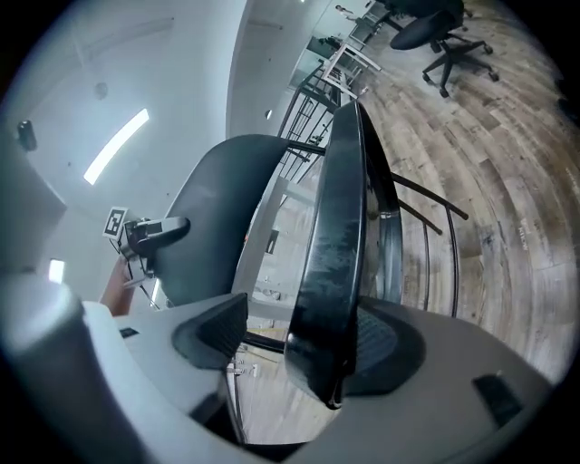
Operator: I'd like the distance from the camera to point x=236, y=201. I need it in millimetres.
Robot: Roughly 238 mm
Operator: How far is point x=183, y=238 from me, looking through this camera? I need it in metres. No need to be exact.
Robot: Roughly 0.21 m
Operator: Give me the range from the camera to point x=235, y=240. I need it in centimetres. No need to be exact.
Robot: Roughly 22 cm
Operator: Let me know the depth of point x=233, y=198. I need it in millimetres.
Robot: Roughly 239 mm
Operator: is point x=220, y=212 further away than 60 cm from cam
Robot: No
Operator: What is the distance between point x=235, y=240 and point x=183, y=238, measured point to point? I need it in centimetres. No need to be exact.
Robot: Roughly 10 cm
